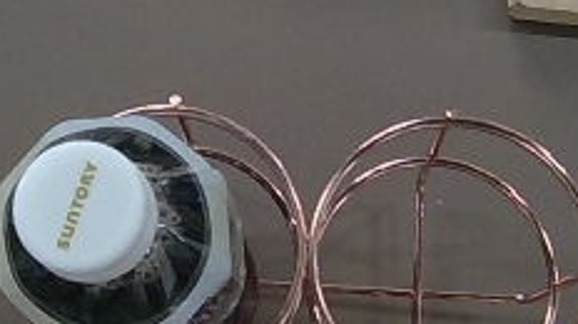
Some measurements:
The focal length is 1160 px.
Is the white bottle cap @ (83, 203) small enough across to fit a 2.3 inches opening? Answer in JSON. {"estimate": true}
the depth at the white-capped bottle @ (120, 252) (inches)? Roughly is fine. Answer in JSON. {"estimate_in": 10}
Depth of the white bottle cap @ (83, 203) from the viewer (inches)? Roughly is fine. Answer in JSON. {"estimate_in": 10}
